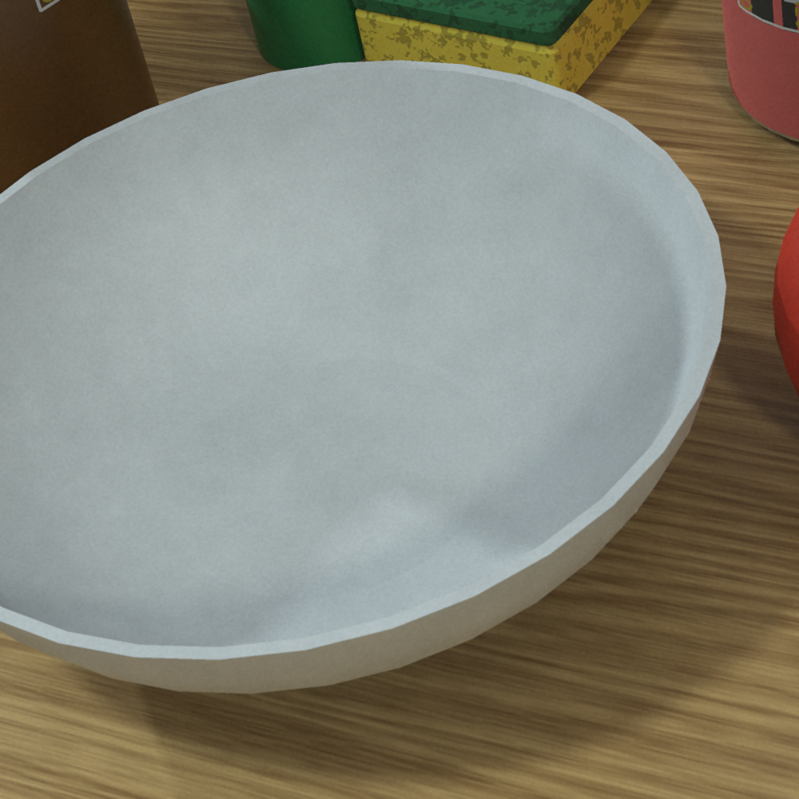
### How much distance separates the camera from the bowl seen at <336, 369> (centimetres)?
52.2 cm.

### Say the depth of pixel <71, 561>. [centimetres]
48.0 cm.

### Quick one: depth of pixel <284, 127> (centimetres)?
53.7 cm.

